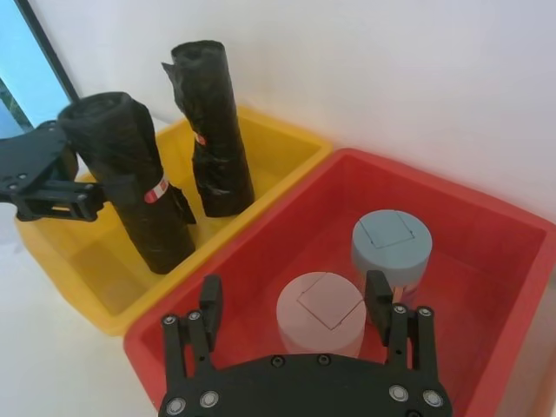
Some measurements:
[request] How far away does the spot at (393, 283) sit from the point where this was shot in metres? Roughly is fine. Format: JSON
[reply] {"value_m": 0.21}
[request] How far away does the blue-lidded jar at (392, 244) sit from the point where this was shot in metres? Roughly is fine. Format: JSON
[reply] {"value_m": 0.21}
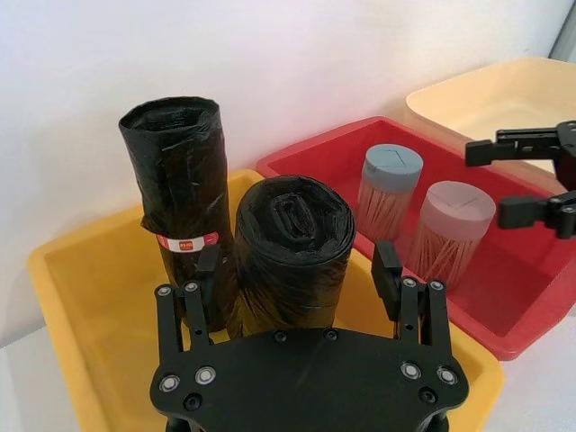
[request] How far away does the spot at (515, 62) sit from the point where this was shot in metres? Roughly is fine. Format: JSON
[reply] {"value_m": 0.56}
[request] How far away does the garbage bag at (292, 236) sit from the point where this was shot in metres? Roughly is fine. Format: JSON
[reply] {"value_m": 0.12}
